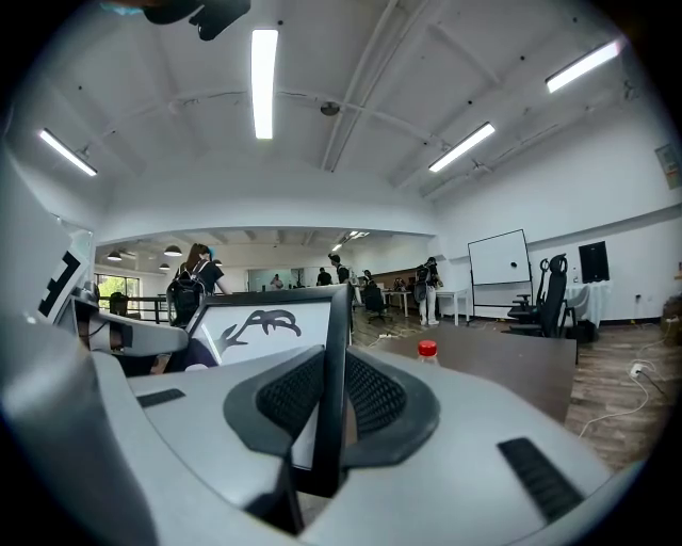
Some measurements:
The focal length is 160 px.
is pixel (278, 336) closer than 20 centimeters to the camera
Yes.
what depth is pixel (377, 133) at
Measure in cm. Roughly is fine.
The depth is 218 centimeters.
Depth check: which is nearer the camera, pixel (407, 192) or pixel (307, 272)?
The nearer one is pixel (407, 192).
How far is it from pixel (415, 257) over to pixel (278, 336)? Measure in cm. Roughly is fine.
Looks like 488 centimeters.
